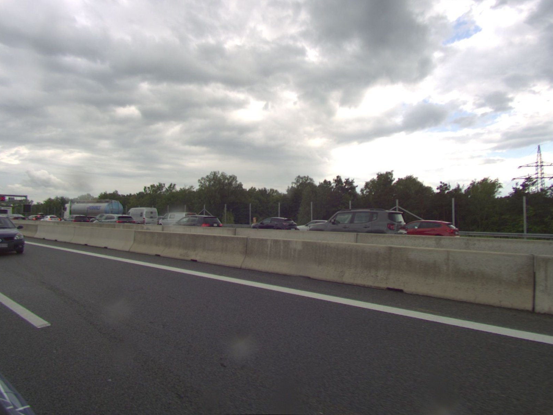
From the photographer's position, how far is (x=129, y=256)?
11.8 meters

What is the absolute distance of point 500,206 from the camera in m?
60.6

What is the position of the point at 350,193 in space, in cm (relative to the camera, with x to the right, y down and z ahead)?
(1619, -295, 7565)

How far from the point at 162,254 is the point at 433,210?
64.0 metres

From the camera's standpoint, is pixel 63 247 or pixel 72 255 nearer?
pixel 72 255

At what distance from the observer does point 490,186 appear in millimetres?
59262

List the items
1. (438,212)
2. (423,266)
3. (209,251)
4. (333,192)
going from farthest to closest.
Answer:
(333,192), (438,212), (209,251), (423,266)

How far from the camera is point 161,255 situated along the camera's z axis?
36.7 ft

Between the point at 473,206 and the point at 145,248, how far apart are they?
6201 cm

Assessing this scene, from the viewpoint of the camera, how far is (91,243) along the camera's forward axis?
15.0 meters

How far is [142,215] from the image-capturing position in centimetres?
4070

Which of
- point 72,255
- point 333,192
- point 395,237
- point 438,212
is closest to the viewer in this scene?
point 395,237

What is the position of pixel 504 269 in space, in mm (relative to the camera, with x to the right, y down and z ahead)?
(3528, 937, 5446)

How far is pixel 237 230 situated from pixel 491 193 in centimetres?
5832

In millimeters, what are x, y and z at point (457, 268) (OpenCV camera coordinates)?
(3009, 983, 5808)

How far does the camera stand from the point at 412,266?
6.25 meters

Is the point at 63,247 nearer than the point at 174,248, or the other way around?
the point at 174,248

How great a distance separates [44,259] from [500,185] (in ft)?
219

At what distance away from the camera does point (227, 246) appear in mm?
9388

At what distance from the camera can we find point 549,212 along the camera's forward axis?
5312 cm

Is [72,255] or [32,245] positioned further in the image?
[32,245]

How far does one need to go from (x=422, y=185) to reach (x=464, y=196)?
15.5 m

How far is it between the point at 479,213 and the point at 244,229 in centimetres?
5686
